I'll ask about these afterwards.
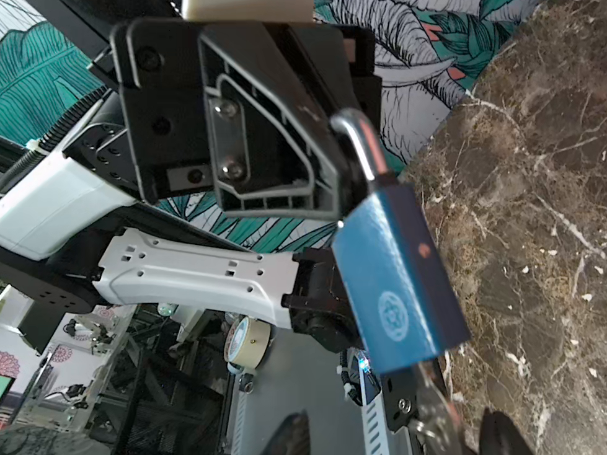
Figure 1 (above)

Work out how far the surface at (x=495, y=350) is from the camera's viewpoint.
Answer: 14.5 inches.
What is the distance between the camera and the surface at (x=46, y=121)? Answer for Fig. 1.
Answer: 27.8 inches, roughly.
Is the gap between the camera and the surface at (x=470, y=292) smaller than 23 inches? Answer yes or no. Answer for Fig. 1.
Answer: yes
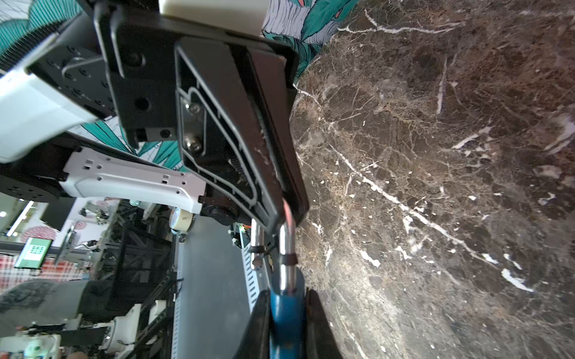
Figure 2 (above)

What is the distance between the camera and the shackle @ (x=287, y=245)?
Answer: It's 3.0 inches away.
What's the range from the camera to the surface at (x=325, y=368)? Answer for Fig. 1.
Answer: Roughly 25.0 inches from the viewpoint.
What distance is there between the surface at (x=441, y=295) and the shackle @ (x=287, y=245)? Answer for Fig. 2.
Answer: Straight line: 9.3 inches.
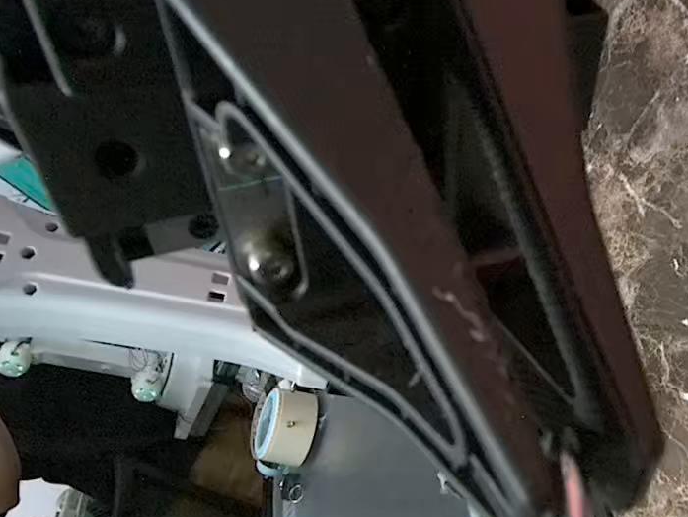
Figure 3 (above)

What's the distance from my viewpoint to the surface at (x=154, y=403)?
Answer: Roughly 55.8 inches from the viewpoint.
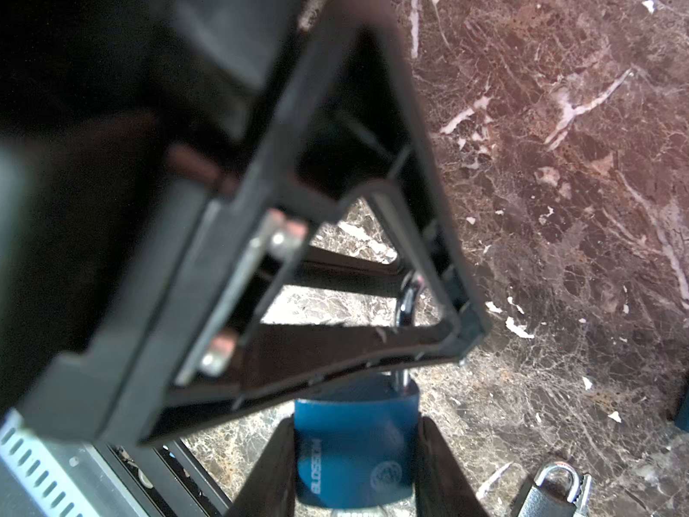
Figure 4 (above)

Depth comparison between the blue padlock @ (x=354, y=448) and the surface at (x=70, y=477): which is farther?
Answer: It would be the surface at (x=70, y=477).
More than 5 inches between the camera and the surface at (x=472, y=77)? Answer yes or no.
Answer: yes
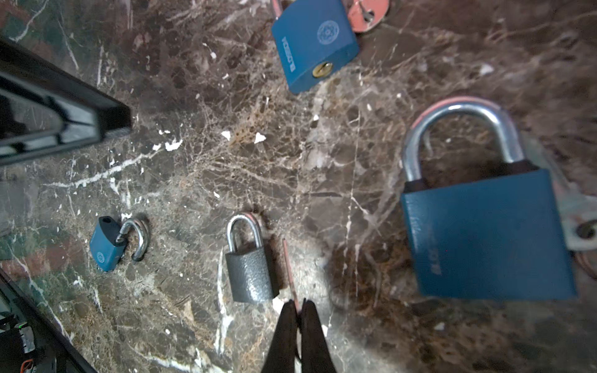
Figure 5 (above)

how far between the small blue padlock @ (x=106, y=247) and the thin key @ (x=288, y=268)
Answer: Roughly 7.3 inches.
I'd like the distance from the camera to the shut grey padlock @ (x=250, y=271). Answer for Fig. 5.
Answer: Roughly 4.9 inches from the viewpoint.
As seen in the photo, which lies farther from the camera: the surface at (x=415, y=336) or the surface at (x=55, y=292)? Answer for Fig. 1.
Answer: The surface at (x=55, y=292) is deeper.
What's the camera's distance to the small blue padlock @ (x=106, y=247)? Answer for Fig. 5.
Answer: The camera is 7.7 inches from the small blue padlock @ (x=106, y=247).
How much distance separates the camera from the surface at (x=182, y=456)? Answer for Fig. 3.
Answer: Close to 54.7 inches.
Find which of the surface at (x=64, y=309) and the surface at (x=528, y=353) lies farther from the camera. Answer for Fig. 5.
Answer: The surface at (x=64, y=309) sits farther back.
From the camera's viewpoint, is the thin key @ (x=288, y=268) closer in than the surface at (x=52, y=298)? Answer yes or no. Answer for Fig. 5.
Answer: yes
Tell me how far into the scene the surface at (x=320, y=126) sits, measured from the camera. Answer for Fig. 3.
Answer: 3.4 inches from the camera.
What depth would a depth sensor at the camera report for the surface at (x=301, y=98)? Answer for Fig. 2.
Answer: I'd estimate 20.4 inches.
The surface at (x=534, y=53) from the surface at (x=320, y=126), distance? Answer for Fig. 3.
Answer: 1.2 inches
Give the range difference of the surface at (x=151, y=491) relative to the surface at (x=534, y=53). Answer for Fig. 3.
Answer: The surface at (x=151, y=491) is farther by 47.8 inches.
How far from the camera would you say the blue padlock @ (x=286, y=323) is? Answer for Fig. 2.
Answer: I'd estimate 2.7 inches.
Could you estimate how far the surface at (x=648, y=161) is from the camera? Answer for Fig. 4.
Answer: Looks like 7.6 inches.
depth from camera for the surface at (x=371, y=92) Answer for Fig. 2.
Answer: Its depth is about 14.4 inches.
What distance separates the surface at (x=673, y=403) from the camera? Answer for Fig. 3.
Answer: About 13.2 inches.
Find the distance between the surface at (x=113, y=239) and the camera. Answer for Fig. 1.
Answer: Its depth is about 18.9 inches.
